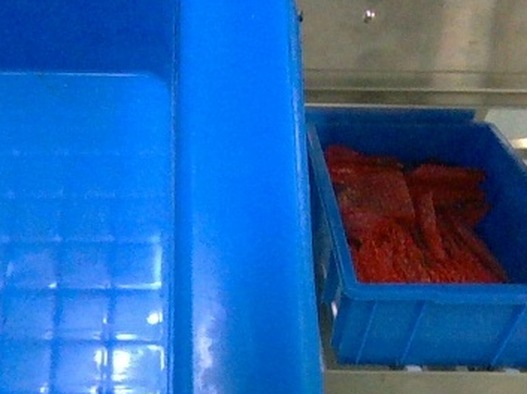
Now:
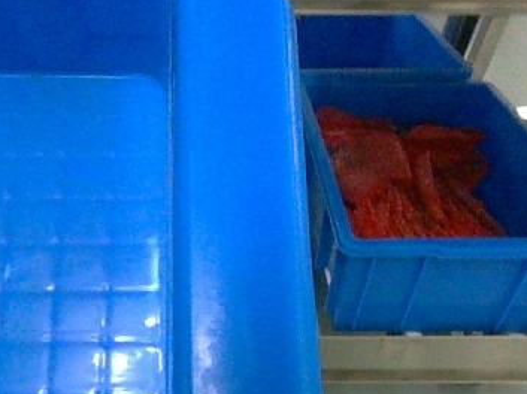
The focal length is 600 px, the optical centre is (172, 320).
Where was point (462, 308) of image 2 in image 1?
[459, 345]
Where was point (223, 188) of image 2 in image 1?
moved
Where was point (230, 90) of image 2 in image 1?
moved
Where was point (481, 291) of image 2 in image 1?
[477, 331]
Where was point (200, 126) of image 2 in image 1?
moved
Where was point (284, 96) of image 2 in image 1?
moved
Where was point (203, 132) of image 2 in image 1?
moved
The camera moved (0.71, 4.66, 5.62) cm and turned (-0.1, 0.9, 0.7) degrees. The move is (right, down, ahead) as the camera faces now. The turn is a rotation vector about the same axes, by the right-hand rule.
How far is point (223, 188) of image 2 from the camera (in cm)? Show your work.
Match in image 1: it moved, so can't triangulate
Depth by eye ~ 8.1 cm
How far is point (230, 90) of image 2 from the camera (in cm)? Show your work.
Match in image 1: it moved, so can't triangulate
Depth by eye ~ 8.5 cm
